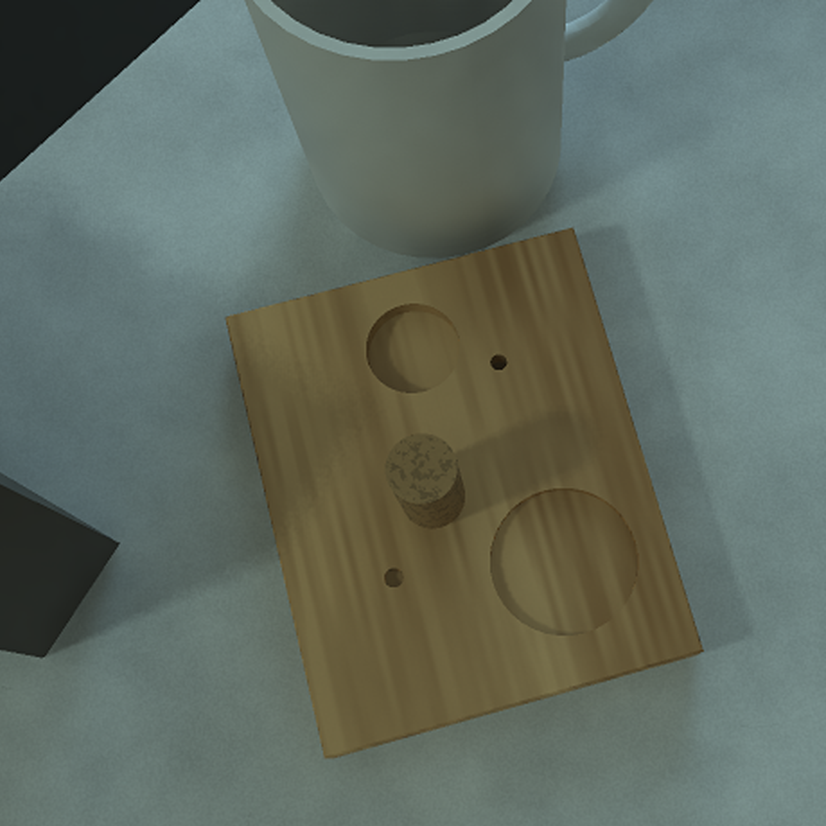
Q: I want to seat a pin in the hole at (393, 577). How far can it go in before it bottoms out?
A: about 0.3 cm
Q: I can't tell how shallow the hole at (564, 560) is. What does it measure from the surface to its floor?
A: about 0.3 cm
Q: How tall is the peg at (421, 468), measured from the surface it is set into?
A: about 3.4 cm
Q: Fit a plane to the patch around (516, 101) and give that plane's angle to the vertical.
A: about 0 degrees
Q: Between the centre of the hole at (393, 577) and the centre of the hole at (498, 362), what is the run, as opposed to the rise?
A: about 6.5 cm
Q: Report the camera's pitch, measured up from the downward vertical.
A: about 16 degrees
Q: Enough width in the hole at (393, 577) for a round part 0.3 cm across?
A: yes
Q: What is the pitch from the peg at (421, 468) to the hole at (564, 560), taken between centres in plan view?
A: about 3.9 cm
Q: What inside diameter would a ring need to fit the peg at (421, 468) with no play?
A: about 1.7 cm
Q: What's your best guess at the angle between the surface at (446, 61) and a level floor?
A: about 89 degrees
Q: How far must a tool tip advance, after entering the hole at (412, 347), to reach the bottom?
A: about 0.6 cm
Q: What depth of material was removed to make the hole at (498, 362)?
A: about 0.7 cm
